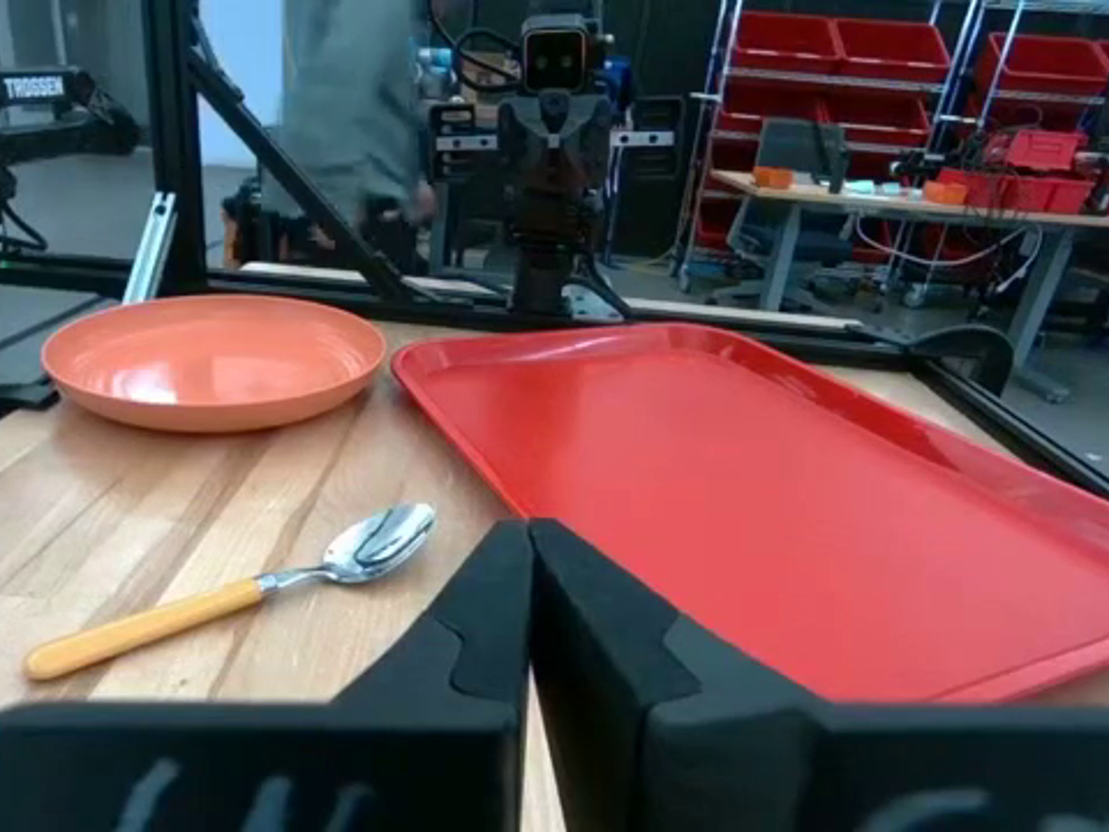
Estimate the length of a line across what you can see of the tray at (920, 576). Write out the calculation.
Actual size ≈ 45.7 cm
Edges: (413, 346), (1108, 664)
Apparent size = sqrt((1108 - 413)^2 + (664 - 346)^2) = 764 px
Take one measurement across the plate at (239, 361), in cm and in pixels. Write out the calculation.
Actual size ≈ 23.2 cm
Edges: (45, 364), (380, 364)
Apparent size = 380 - 45 = 335 px
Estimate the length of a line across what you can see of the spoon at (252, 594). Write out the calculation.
Actual size ≈ 18.1 cm
Edges: (38, 678), (432, 524)
Apparent size = sqrt((432 - 38)^2 + (678 - 524)^2) = 423 px
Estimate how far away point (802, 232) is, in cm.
347.5
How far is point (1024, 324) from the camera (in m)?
3.308
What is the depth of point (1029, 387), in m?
3.146
